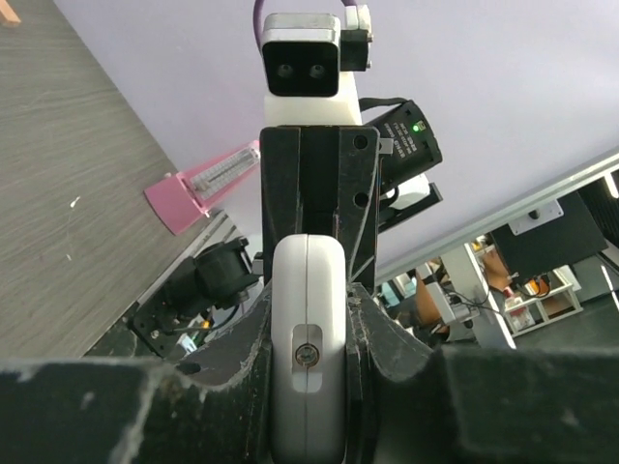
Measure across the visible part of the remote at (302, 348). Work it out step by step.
Physical size ~ 1.6 cm
Edges: (273, 348), (344, 349)
Size in pixels = sqrt((344 - 273)**2 + (349 - 348)**2) = 71 px
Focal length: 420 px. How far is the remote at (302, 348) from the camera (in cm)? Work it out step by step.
Distance from the camera = focal length * physical size / size in pixels = 420 * 1.6 / 71 = 9.5 cm
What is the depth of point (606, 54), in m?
0.72
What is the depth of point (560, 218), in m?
0.94
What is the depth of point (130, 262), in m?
0.59
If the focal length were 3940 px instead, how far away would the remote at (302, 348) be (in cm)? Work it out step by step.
Distance from the camera = focal length * physical size / size in pixels = 3940 * 1.6 / 71 = 88.8 cm
